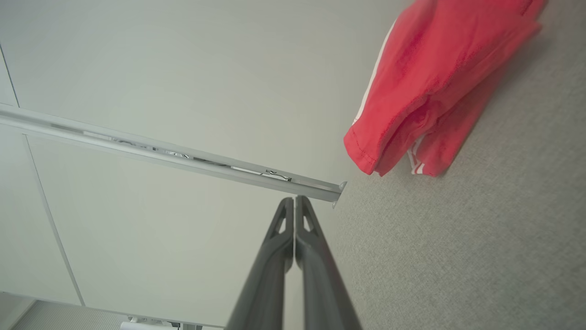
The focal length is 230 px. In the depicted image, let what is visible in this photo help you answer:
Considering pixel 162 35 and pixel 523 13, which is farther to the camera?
pixel 162 35

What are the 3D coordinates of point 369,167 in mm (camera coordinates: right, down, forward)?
(73, -14, 216)

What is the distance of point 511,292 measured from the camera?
125 mm

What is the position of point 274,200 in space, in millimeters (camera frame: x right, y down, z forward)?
(-66, 58, 776)

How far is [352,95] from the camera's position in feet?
2.047

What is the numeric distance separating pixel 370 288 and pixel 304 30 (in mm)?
575

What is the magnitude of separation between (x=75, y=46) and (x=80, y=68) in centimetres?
5.4

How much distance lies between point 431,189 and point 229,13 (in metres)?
0.589

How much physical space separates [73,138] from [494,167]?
35.99 inches

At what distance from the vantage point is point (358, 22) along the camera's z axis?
539mm

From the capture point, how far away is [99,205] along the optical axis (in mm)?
752

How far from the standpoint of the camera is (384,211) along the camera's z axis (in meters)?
0.270

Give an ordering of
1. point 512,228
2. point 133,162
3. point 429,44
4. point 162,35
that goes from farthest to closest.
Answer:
point 133,162 > point 162,35 > point 429,44 > point 512,228

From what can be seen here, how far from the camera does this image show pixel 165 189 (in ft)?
2.447

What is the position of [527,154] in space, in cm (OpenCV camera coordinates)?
(14.7, -1.8, 13.5)

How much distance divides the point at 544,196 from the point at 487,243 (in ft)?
0.139

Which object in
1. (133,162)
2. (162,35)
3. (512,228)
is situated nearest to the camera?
(512,228)

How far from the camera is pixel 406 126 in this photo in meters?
0.192

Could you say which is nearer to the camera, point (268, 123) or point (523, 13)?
point (523, 13)

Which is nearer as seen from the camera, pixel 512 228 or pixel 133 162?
pixel 512 228

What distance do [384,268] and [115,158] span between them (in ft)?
2.649

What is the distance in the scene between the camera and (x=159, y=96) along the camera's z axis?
611 mm

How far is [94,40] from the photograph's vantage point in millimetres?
533
